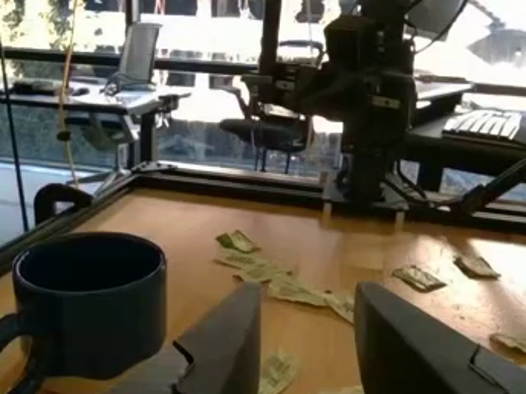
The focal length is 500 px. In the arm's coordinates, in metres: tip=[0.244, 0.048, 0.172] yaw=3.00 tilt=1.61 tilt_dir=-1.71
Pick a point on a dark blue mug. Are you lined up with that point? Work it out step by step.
Dark blue mug: at (89, 277)
Going straight down, the gripper lands: below the image
Offset right in the image ≈ -0.131 m
Offset up in the image ≈ 0.277 m
Image right, in the arm's axes = (cos(yaw), sin(yaw)) = (cos(3.00), sin(3.00)) = (-0.990, 0.141)
Image up, in the arm's axes = (-sin(yaw), cos(yaw)) = (-0.141, -0.990)
Move = offset right × image right + offset up × image up = -0.131 × (-0.990, 0.141) + 0.277 × (-0.141, -0.990) = (0.091, -0.293) m
New position = tip + move = (0.244, 0.048) + (0.091, -0.293) = (0.335, -0.245) m
Distance to move = √(0.091² + (-0.293)²) = 0.307 m
Lined up (within 0.02 m)? 0.307 ≥ 0.02, so no
